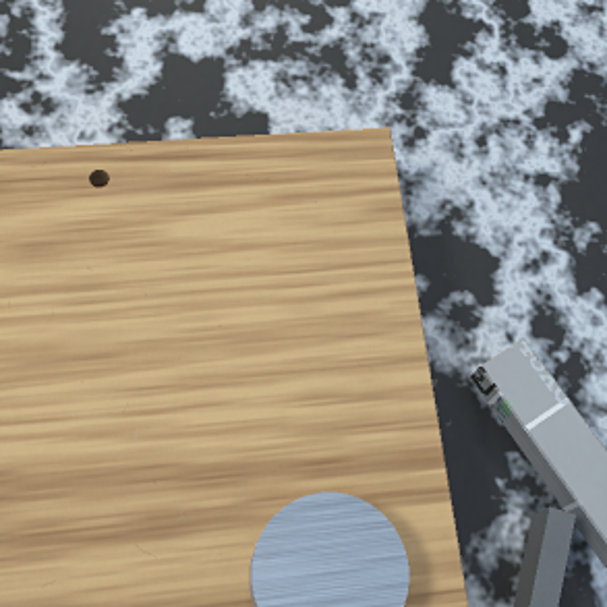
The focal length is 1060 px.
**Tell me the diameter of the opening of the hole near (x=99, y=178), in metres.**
0.007

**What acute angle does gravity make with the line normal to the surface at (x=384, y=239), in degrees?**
0

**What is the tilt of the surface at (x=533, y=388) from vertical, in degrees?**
90

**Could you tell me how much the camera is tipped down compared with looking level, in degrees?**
70

